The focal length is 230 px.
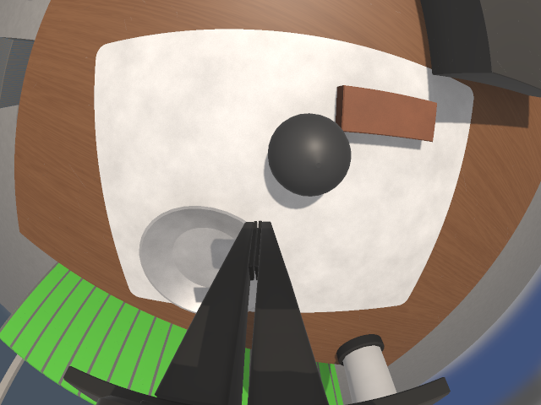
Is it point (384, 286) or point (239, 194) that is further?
point (384, 286)

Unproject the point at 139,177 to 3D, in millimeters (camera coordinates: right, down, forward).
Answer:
(-138, -26, 220)

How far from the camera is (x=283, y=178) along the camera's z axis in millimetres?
169

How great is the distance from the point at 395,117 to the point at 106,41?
0.970 feet

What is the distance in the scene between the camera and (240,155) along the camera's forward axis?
8.48 inches

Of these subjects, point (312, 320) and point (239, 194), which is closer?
point (239, 194)

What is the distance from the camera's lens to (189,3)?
0.153 meters

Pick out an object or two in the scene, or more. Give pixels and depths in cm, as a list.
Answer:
- block (385, 113): 18.1 cm
- plate (189, 253): 25.4 cm
- ball (308, 154): 15.1 cm

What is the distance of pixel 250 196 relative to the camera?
232 mm

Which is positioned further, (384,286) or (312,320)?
(312,320)

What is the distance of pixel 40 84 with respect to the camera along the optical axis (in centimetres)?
16.4

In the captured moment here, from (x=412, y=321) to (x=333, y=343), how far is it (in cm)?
15.8

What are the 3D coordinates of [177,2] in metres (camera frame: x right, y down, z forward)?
(-0.087, -0.188, 0.151)

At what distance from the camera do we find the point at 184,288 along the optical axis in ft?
0.883

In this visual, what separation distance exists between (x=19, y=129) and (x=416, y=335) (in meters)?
0.779

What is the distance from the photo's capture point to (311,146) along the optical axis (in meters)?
0.150

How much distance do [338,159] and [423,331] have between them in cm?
45.2

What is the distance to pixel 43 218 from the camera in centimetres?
23.7
